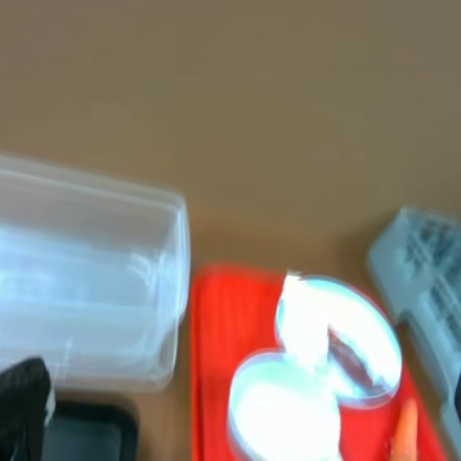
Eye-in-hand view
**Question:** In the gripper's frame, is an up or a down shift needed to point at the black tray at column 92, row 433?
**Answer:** down

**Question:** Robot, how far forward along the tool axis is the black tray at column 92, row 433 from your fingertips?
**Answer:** 185 millimetres

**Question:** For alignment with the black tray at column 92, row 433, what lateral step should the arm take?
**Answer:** 149 millimetres left

